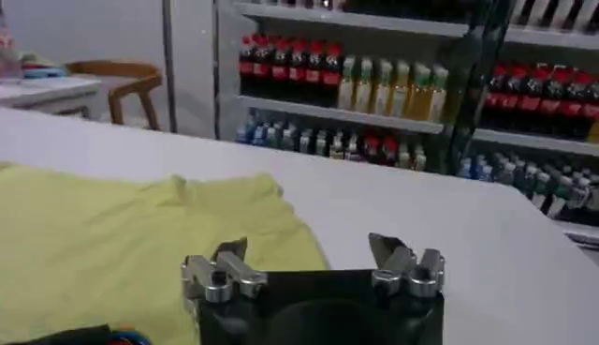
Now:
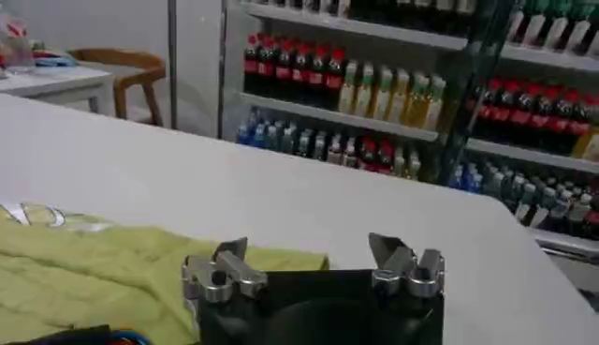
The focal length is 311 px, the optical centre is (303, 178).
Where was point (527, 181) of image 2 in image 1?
[540, 170]
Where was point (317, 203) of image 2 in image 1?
[315, 200]
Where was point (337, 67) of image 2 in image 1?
[334, 63]
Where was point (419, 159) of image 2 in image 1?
[425, 154]
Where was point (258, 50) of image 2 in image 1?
[253, 50]
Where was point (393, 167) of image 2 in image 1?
[398, 163]
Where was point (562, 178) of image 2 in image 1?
[578, 165]
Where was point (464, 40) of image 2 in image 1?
[465, 26]
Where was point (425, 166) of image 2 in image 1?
[430, 161]
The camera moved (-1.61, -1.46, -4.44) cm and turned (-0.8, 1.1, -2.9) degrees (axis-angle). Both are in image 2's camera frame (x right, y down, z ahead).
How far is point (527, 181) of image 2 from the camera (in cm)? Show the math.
Match in image 1: (540, 170)
Lens distortion: small
With the camera's turn undone = (540, 170) rotated by (0.8, -1.1, 2.9) degrees = (531, 177)
Parallax in x = 531 − 527 = 4 px, too small to triangulate
Depth by eye ≈ 132.6 cm
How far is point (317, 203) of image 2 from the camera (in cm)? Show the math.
Match in image 1: (315, 200)
Lens distortion: small
With the camera's turn undone = (315, 200) rotated by (0.8, -1.1, 2.9) degrees = (308, 196)
Parallax in x = 308 − 317 = -9 px, too small to triangulate
Depth by eye ≈ 50.1 cm
